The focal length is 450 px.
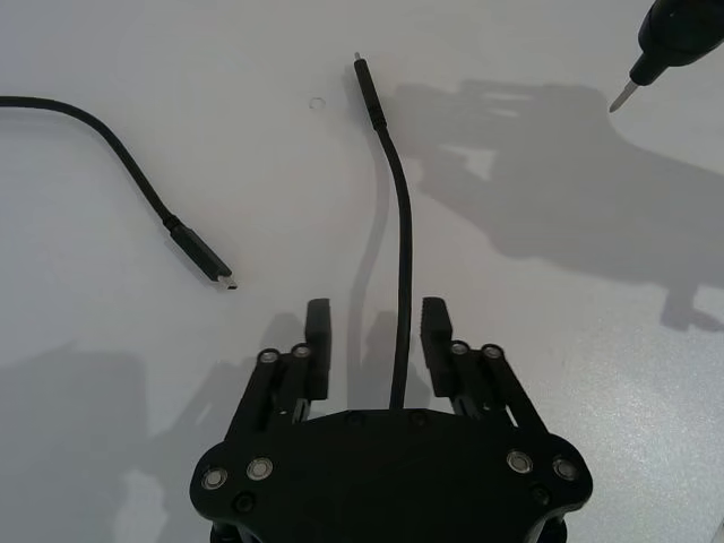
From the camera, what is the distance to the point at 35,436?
15.5 centimetres

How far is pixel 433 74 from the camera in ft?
0.780

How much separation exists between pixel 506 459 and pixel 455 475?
0.042 ft

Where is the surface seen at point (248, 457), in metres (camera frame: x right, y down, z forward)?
(-0.026, 0.042, 0.101)

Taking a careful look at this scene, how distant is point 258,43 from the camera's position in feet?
0.749

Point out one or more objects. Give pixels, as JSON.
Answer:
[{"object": "thin black data cable", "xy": [404, 236]}]

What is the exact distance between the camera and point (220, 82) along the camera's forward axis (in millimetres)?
216

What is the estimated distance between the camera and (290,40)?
23.2cm

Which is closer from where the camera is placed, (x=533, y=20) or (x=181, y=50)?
(x=181, y=50)

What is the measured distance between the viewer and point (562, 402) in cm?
18.2

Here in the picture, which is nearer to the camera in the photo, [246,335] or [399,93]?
[246,335]

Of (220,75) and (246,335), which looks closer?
(246,335)

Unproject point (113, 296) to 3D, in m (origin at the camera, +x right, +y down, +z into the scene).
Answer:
(-0.098, 0.009, 0.175)

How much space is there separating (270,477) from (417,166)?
6.26 inches

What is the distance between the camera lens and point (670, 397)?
0.189 meters

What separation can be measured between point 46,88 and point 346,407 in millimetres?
198

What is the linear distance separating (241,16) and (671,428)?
28.3cm

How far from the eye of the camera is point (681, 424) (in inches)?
7.29
